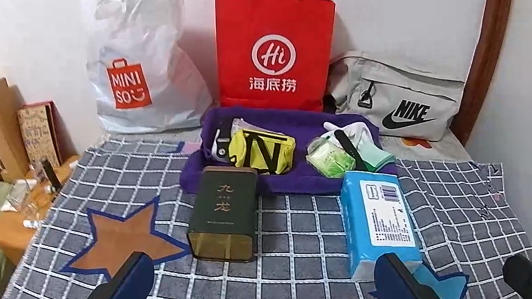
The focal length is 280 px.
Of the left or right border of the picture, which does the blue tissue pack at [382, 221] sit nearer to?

Right.

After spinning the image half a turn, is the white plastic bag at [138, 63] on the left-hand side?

No.

